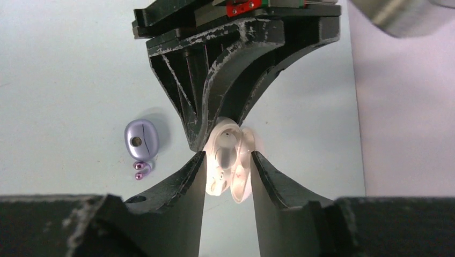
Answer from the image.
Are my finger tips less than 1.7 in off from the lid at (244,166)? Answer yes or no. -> Yes
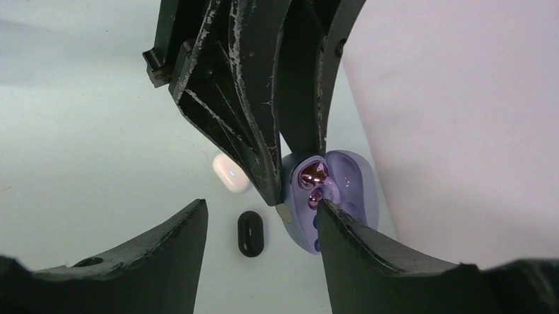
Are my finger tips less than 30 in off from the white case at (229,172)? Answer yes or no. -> Yes
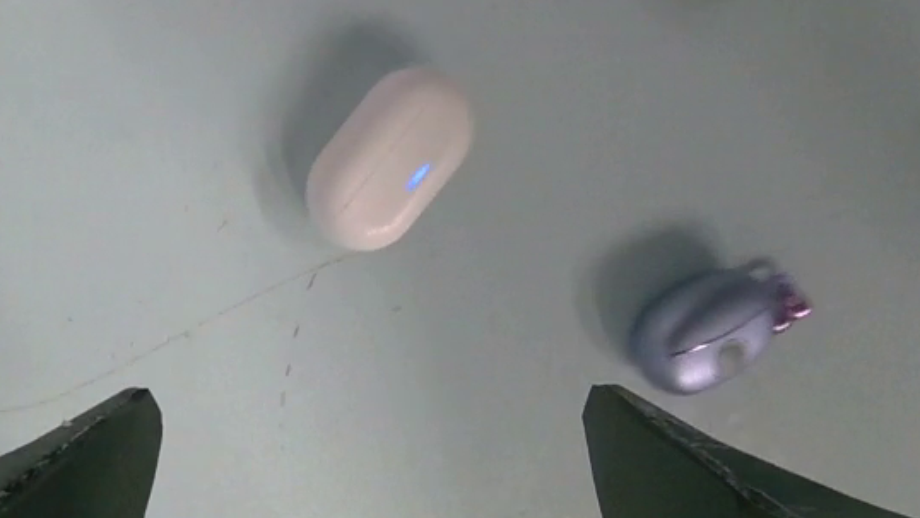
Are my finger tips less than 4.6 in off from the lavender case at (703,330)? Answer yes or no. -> No
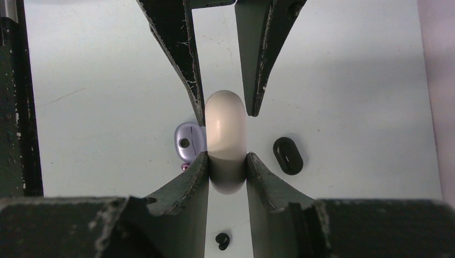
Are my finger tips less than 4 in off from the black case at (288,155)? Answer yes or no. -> No
